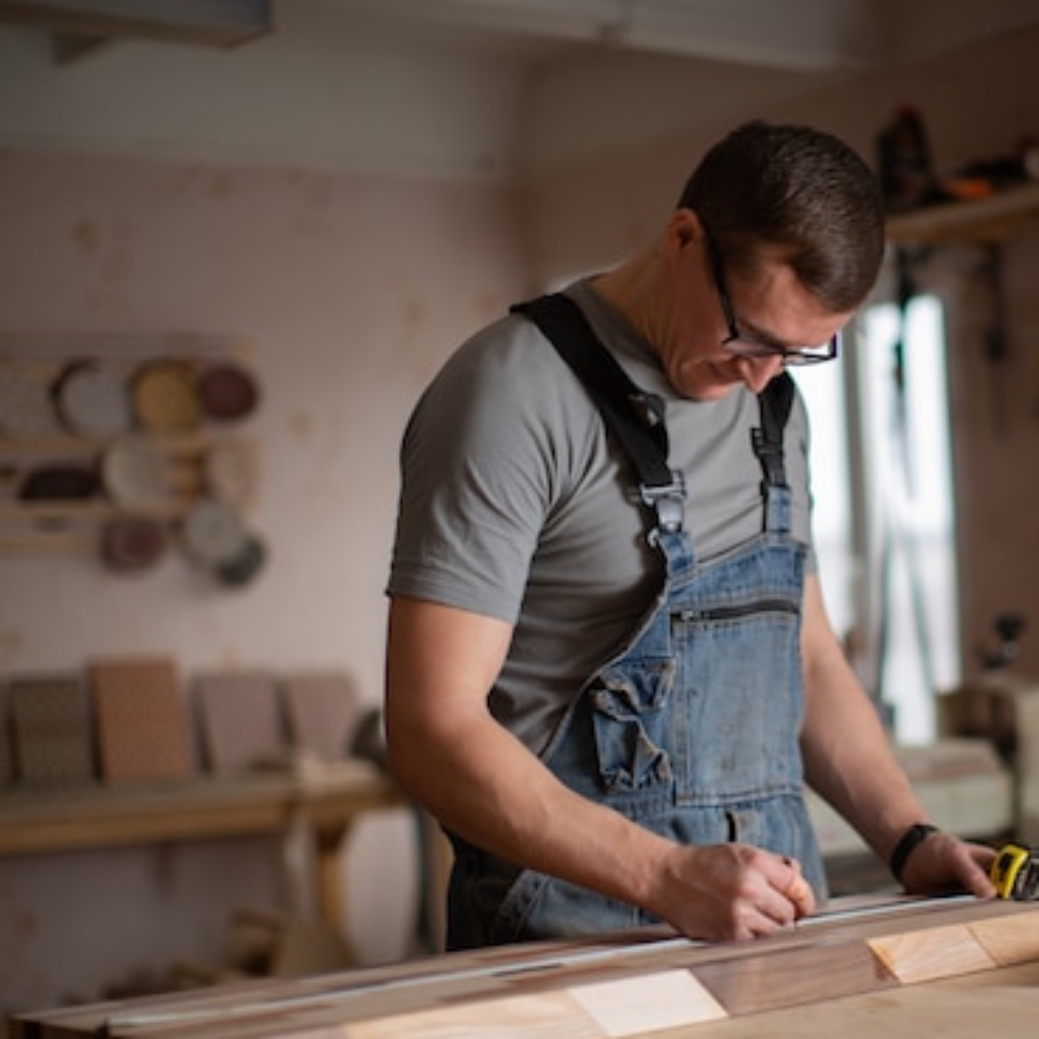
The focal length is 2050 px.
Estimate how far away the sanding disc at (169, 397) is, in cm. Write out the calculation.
Edges: (165, 359), (165, 434)
Actual size ≈ 24.3 cm
Size in the image = 434 − 359 = 75 px
Distance from the camera = focal length × actual size / size in the image = 2050 × 24.3 / 75 = 664.2 cm
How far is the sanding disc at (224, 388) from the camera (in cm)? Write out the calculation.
Edges: (196, 392), (260, 392)
Actual size ≈ 21.3 cm
Size in the image = 260 − 196 = 64 px
Distance from the camera = focal length × actual size / size in the image = 2050 × 21.3 / 64 = 682.3 cm
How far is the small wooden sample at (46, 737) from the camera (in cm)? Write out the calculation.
Edges: (51, 675), (51, 787)
Actual size ≈ 34.8 cm
Size in the image = 787 − 675 = 112 px
Distance from the camera = focal length × actual size / size in the image = 2050 × 34.8 / 112 = 637.0 cm
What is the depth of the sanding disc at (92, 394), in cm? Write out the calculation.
Edges: (51, 396), (129, 396)
Actual size ≈ 25.0 cm
Size in the image = 129 − 51 = 78 px
Distance from the camera = focal length × actual size / size in the image = 2050 × 25.0 / 78 = 657.1 cm
